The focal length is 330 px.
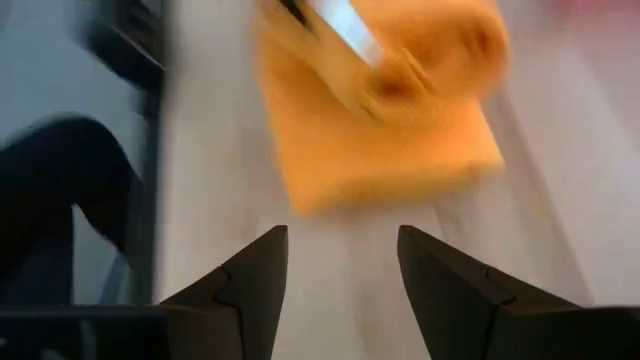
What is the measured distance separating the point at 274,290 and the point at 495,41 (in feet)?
0.35

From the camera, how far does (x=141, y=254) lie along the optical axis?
180 mm

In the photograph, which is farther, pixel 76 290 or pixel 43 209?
pixel 43 209

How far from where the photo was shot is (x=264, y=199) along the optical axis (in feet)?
0.57

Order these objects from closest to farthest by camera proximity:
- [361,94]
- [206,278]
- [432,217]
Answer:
[206,278], [361,94], [432,217]

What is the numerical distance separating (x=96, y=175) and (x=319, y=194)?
0.532ft

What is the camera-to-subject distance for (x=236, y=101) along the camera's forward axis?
20.5 cm

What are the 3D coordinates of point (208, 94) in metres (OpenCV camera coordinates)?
(-0.072, -0.058, 0.212)

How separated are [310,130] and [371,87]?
0.03m

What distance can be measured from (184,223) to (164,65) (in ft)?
0.38

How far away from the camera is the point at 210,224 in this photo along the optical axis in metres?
0.18

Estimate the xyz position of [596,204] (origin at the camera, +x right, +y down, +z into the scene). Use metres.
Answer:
(0.122, 0.010, 0.140)

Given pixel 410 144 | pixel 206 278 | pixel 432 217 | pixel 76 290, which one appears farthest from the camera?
pixel 76 290

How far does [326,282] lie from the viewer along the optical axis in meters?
0.15

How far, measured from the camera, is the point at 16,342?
0.115 feet

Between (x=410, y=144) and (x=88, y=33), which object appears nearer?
(x=410, y=144)

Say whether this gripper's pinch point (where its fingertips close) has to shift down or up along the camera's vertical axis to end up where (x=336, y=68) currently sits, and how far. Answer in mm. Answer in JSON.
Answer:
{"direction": "up", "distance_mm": 57}

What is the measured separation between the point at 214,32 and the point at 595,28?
9.13 inches

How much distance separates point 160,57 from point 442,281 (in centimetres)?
22.2

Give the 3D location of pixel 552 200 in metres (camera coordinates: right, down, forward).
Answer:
(0.105, 0.008, 0.144)

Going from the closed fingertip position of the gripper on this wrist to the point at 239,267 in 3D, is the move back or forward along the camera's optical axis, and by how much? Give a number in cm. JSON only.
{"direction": "back", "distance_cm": 3.7}

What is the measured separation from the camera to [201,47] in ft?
0.76

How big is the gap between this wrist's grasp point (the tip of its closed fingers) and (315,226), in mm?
56

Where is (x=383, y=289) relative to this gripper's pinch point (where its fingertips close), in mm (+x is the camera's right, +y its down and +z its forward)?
(19, 30, 37)

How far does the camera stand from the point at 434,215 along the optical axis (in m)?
0.15

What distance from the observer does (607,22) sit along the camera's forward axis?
16.9 cm
